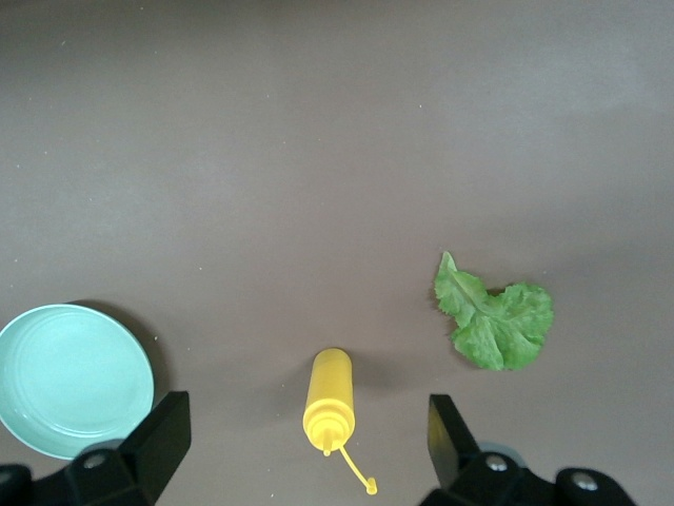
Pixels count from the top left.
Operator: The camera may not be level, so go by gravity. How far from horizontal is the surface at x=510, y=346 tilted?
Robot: 16 deg
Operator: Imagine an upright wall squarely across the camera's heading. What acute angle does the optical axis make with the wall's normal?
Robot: 82 deg
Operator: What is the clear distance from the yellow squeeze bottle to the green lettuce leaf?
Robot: 4.8 inches
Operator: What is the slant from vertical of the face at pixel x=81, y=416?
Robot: 89 deg
